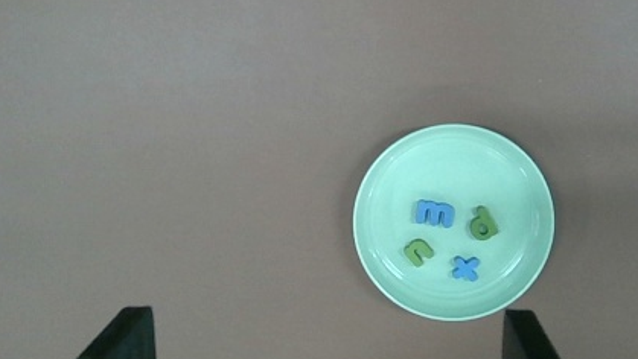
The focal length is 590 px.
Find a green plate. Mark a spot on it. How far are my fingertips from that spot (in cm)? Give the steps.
Where the fingertips would meet: pixel (328, 343), depth: about 16.4 cm
Green plate: pixel (446, 259), depth: about 61.3 cm
Forward = object depth - fingertip depth = 61.3 - 16.4 = 44.9 cm
Right of the fingertips: about 9.5 cm
Down from the fingertips: about 8.2 cm
Total distance = sqrt(forward^2 + right^2 + down^2) = sqrt(44.9^2 + 9.5^2 + 8.2^2) = 46.6 cm
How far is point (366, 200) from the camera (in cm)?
60.2
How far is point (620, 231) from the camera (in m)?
0.611
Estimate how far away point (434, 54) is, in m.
0.605
